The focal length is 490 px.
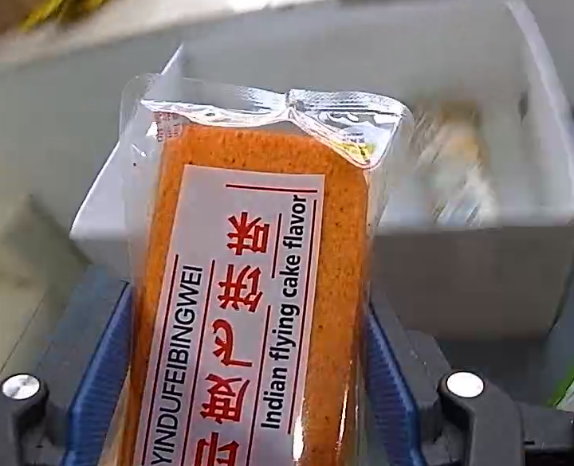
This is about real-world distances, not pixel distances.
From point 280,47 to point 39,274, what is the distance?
0.68 meters

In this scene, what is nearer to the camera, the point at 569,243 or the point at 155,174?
the point at 155,174

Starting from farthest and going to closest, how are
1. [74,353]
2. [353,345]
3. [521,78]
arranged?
1. [521,78]
2. [353,345]
3. [74,353]

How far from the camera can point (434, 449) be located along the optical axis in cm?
7.7

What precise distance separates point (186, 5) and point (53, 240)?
58.0 centimetres

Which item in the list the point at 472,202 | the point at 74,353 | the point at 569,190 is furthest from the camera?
the point at 472,202

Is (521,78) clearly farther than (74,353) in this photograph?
Yes

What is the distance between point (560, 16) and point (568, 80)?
6.3 centimetres

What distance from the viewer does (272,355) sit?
0.353ft

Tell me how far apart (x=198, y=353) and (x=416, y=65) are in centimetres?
32.9

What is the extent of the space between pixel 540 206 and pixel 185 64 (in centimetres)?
31.3

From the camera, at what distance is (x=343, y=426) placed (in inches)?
4.11

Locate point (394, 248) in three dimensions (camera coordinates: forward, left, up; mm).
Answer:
(233, -52, -8)

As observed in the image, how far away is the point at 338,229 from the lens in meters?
0.12

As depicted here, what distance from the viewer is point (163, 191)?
12.1 centimetres

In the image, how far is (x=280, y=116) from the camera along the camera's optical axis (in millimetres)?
131

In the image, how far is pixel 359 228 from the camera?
0.12 meters

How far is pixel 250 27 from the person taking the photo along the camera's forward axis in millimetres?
406

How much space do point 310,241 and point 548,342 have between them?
0.24 metres

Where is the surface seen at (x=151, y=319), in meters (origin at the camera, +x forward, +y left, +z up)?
(0.110, 0.031, -0.021)

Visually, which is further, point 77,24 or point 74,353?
point 77,24

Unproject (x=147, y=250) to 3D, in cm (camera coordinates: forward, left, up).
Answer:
(11.6, 3.4, -0.5)

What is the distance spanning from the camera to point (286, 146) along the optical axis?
125mm
